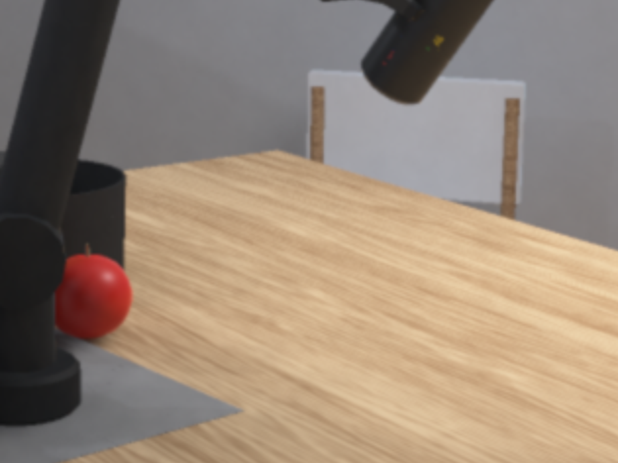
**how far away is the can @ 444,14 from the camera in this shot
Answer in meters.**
1.20 meters

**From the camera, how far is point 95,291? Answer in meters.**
1.37 meters

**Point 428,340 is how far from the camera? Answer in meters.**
1.42 meters

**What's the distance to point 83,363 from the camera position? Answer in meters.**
1.34 meters

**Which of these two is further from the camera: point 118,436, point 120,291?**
point 120,291

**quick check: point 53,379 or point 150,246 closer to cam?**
point 53,379

